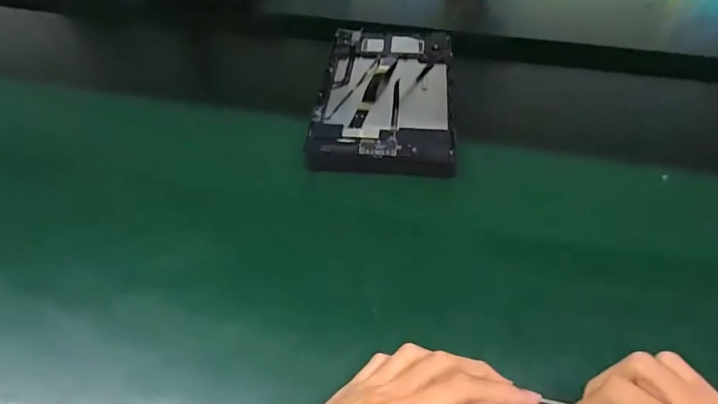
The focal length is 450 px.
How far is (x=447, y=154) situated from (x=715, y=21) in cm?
111.1

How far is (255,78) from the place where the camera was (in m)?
1.028

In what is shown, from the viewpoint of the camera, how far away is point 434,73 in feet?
1.744

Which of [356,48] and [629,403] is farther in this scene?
[356,48]

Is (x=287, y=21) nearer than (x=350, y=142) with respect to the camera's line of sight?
No

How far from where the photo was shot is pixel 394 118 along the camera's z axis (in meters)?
0.486

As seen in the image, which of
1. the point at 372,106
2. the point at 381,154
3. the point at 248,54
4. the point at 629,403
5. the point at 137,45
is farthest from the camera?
the point at 248,54

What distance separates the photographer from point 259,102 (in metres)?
1.049

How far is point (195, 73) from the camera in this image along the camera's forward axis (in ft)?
3.221

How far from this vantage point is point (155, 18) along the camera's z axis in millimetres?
902

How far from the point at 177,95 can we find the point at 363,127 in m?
0.656

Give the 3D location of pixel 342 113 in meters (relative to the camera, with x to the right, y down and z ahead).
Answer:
(-0.017, -0.096, 0.493)

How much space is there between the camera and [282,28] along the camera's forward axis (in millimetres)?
1008

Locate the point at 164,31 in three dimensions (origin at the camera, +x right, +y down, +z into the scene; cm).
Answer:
(-38.8, -34.1, 92.1)

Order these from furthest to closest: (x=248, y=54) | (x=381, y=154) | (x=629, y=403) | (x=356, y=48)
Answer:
(x=248, y=54)
(x=356, y=48)
(x=381, y=154)
(x=629, y=403)

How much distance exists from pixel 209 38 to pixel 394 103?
2.062ft

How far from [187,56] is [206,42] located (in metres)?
0.051

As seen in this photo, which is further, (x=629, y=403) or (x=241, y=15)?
(x=241, y=15)

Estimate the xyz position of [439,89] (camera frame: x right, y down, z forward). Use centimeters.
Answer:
(9.1, -12.8, 51.4)

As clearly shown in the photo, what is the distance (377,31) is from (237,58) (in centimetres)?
49.9

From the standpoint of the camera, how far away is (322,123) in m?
0.481

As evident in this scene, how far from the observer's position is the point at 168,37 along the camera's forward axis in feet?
3.049

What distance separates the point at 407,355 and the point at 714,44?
128.9cm
